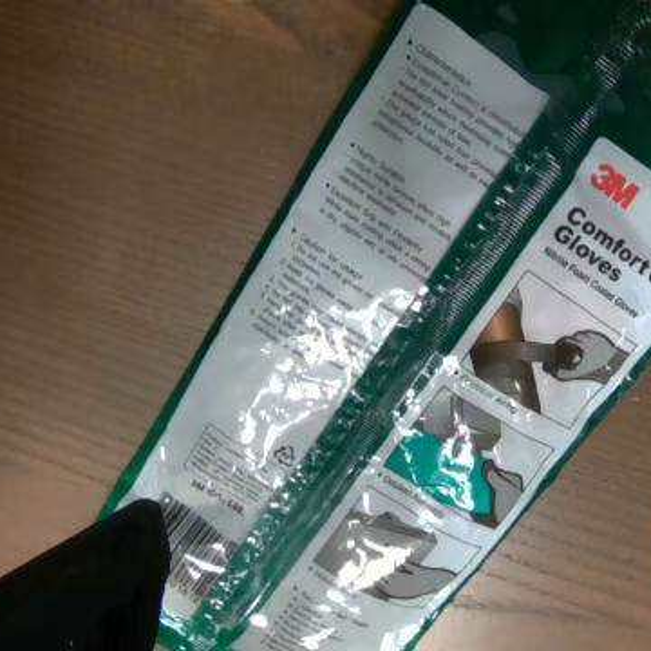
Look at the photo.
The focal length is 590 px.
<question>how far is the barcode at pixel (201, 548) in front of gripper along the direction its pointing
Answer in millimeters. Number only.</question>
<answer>105</answer>
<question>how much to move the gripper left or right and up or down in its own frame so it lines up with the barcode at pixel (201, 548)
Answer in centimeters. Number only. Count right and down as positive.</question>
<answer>-8.5, +11.6</answer>
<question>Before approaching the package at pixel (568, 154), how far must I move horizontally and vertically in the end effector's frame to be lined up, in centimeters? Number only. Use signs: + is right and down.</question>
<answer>+5.2, -3.9</answer>
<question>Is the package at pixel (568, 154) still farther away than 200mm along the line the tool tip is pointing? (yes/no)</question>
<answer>No.</answer>
